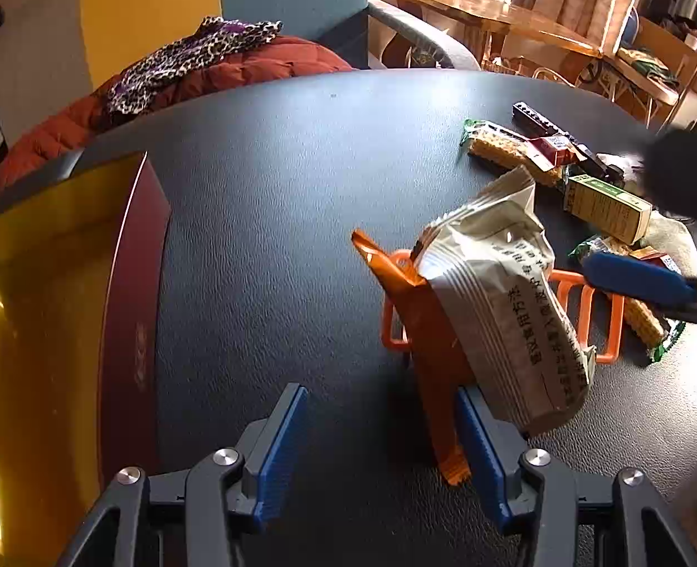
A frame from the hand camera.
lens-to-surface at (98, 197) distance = 20.7 centimeters
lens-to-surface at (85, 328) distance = 17.8 centimeters
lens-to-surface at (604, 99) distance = 43.2 centimeters
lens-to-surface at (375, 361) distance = 17.5 centimeters
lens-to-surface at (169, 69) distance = 46.2 centimeters
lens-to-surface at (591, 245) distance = 20.0 centimeters
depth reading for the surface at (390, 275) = 11.6 centimeters
